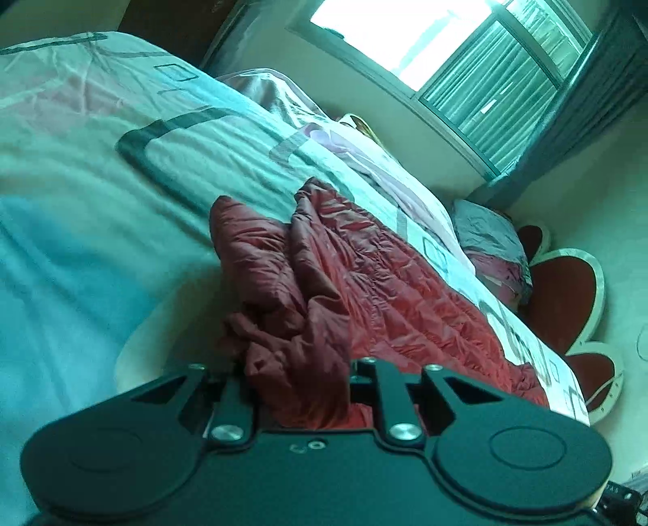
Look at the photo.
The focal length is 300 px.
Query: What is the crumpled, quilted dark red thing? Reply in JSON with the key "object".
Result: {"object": "puffy quilted garment or cover"}
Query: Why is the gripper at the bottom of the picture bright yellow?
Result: The gripper isn't yellow; it is black or very dark.
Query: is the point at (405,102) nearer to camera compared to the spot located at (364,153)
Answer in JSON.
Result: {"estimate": false}
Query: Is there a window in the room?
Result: Yes, there is.
